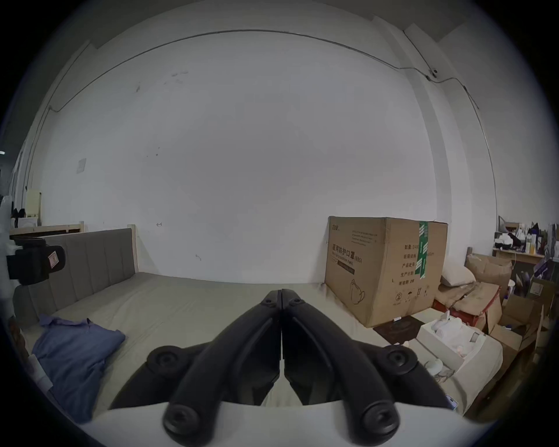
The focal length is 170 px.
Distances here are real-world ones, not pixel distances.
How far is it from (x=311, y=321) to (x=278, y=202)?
106.8 centimetres

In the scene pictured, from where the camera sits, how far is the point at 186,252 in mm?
1064

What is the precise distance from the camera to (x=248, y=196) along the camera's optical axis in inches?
43.21

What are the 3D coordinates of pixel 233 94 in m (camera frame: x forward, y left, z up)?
(1.030, 0.370, 1.042)

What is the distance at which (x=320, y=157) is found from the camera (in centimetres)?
112.6

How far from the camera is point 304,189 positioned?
113.3cm

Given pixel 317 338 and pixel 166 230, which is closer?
pixel 317 338

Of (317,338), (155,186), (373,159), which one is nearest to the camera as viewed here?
(317,338)

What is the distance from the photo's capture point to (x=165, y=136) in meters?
0.995

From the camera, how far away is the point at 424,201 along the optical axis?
4.110ft

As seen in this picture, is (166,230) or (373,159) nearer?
(166,230)

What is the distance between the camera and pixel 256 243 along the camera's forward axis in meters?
1.120

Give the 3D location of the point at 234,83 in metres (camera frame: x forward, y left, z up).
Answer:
(1.021, 0.374, 1.165)

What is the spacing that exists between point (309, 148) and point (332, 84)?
72.6 cm

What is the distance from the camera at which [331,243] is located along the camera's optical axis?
111.6cm

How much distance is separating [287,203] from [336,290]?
66.2 centimetres

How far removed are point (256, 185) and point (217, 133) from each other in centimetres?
49.8

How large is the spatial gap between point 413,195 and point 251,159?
4.923 feet

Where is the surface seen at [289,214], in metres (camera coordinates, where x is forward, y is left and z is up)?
(1.134, -0.070, 0.065)

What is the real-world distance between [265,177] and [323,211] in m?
0.476

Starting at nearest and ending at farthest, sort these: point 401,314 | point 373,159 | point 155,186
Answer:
point 401,314 → point 155,186 → point 373,159

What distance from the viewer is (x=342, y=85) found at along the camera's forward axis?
3.538 ft

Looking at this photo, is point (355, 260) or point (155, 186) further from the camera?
point (155, 186)
